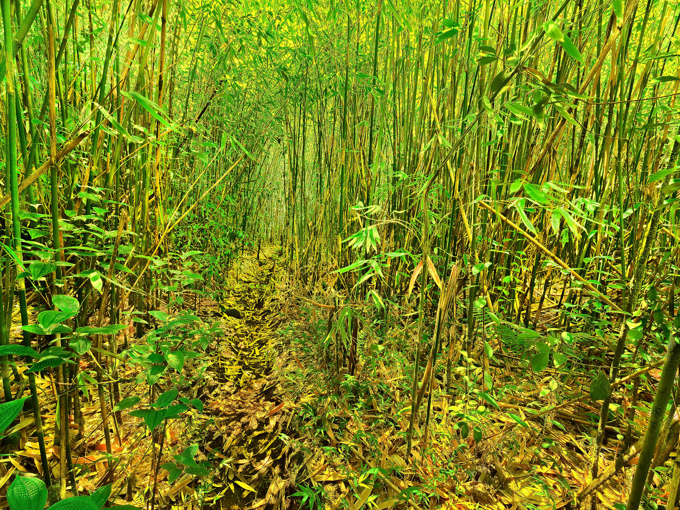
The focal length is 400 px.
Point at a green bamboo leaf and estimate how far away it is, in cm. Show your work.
Location: (148, 107)
Edge pixels: (123, 90), (172, 126)
Size in the image = √((172 − 123)² + (126 − 90)²) = 61 px
Actual size ≈ 16.4 cm
Depth = focal length × actual size ÷ size in the image = 400 × 16.4 ÷ 61 = 107.5 cm
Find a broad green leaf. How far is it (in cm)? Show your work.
Location: (100, 330)
Edge pixels: (76, 332), (126, 326)
Size in the image = √((126 − 76)² + (332 − 326)²) = 50 px
Actual size ≈ 13.9 cm
Depth = focal length × actual size ÷ size in the image = 400 × 13.9 ÷ 50 = 111.2 cm
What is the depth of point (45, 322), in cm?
104.4
